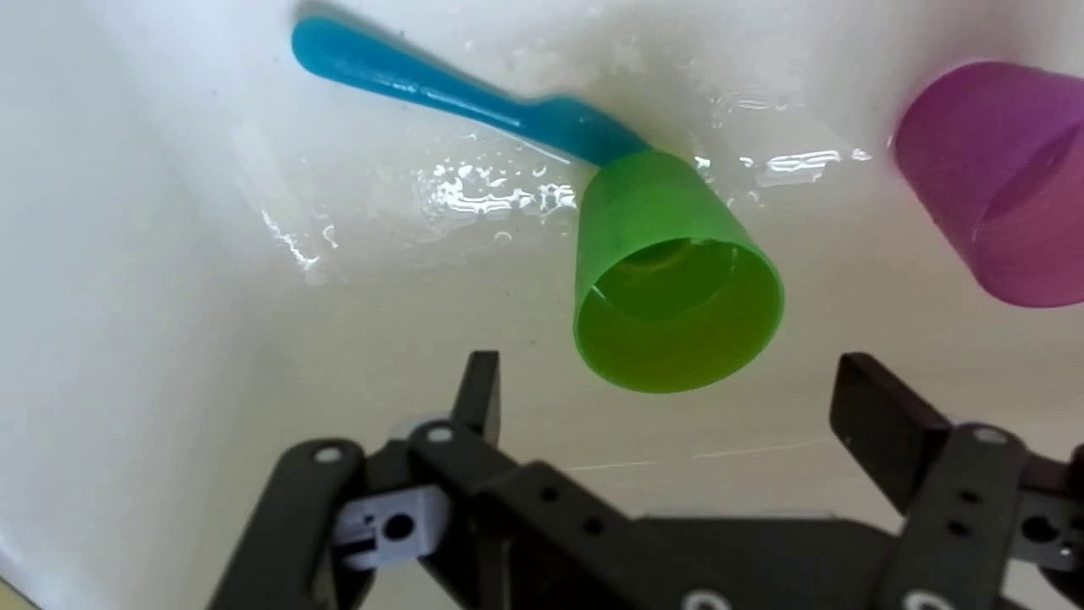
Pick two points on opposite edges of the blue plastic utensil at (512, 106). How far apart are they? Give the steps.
Real span: about 14.9 cm
Endpoints: (292, 36), (647, 149)
Apparent span = sqrt((647 - 292)^2 + (149 - 36)^2) = 373 px
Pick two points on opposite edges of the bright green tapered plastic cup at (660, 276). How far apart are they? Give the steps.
Real span: about 7.2 cm
Endpoints: (576, 345), (733, 218)
Apparent span = sqrt((733 - 576)^2 + (345 - 218)^2) = 202 px
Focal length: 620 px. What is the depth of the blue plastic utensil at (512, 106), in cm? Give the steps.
Distance from the camera = focal length * real span / apparent span = 620 * 14.9 / 373 = 24.8 cm
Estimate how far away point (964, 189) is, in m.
0.215
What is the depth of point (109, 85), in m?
0.227
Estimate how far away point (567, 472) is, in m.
0.390
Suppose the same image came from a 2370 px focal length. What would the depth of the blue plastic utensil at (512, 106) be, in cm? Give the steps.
Distance from the camera = focal length * real span / apparent span = 2370 * 14.9 / 373 = 94.7 cm
